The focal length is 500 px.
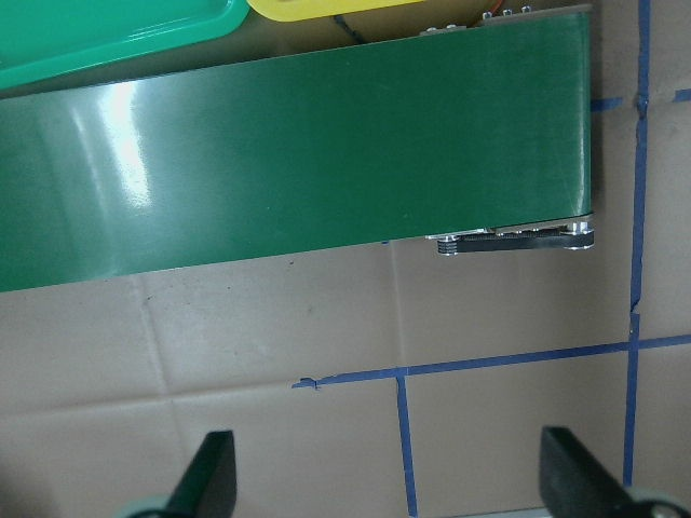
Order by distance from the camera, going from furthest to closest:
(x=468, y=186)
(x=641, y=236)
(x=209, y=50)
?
(x=641, y=236)
(x=209, y=50)
(x=468, y=186)

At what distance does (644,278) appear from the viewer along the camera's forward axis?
0.489 metres

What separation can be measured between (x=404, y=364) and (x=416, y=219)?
0.183 metres

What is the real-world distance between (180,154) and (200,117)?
0.033m

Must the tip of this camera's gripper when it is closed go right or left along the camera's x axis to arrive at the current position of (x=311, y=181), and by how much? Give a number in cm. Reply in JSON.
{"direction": "left", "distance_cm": 4.2}

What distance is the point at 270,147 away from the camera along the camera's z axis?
1.254ft

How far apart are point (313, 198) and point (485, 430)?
0.324 metres

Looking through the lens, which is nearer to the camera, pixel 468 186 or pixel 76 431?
pixel 468 186

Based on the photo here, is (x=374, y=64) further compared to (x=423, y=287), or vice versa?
(x=423, y=287)

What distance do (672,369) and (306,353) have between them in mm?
381

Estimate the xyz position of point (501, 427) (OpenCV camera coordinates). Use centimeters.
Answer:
(16.1, 18.5, 53.6)

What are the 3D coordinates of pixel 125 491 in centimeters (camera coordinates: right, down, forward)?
(-25.4, 26.6, 55.9)

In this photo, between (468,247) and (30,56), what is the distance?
1.344 ft

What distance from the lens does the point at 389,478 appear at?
554mm

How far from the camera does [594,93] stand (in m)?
0.440

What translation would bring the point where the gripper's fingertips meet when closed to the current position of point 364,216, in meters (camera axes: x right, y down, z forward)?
(-0.001, -0.091, 0.238)

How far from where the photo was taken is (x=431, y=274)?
48.8cm

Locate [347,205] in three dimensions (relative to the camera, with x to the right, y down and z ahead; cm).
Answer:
(-0.4, -4.0, 39.5)

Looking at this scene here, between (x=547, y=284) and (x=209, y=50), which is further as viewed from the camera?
(x=547, y=284)

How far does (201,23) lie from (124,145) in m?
0.115

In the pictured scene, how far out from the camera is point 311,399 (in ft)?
1.726

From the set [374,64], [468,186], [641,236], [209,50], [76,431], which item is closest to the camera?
[374,64]

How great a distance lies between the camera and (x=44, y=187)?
0.389 m

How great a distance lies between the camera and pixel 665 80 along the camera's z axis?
437mm

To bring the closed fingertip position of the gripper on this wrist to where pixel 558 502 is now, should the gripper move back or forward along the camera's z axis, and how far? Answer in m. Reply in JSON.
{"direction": "back", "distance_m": 0.027}

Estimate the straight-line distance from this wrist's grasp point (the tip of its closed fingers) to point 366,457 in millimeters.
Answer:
418

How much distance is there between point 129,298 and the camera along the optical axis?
493 mm
